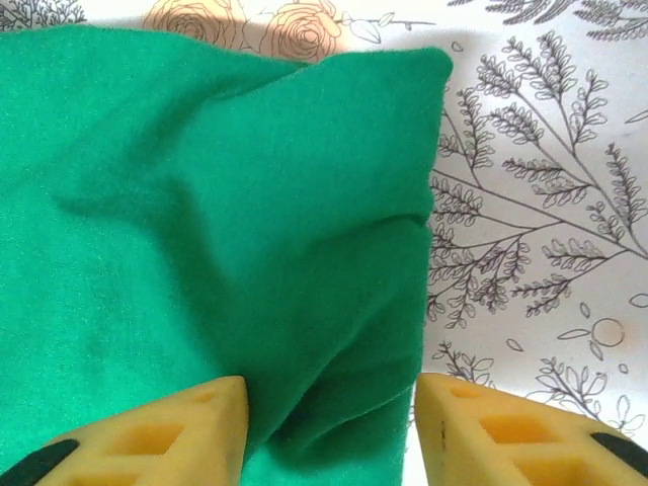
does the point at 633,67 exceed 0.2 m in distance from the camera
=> no
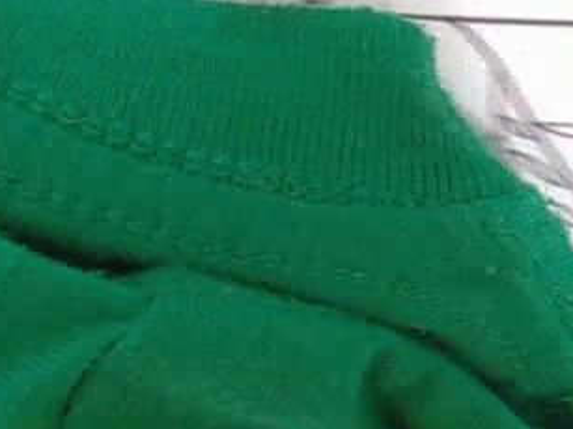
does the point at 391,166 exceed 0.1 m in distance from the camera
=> no
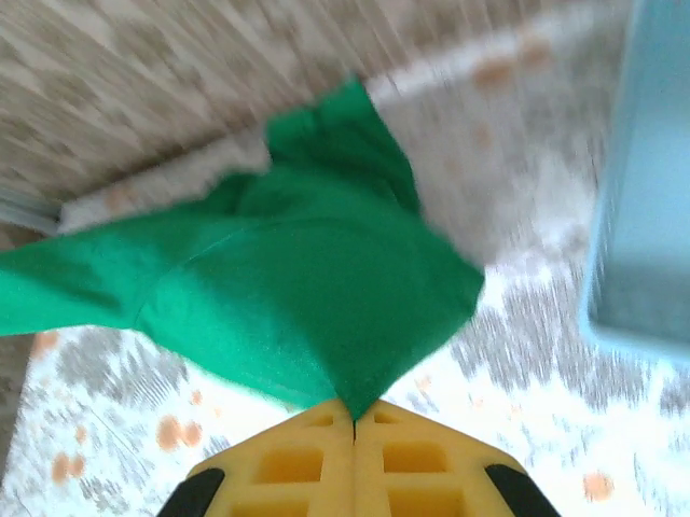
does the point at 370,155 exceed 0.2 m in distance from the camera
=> yes
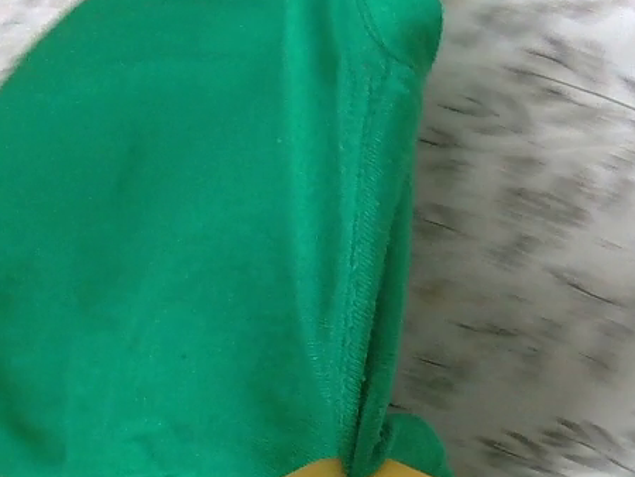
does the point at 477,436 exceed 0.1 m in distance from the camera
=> yes
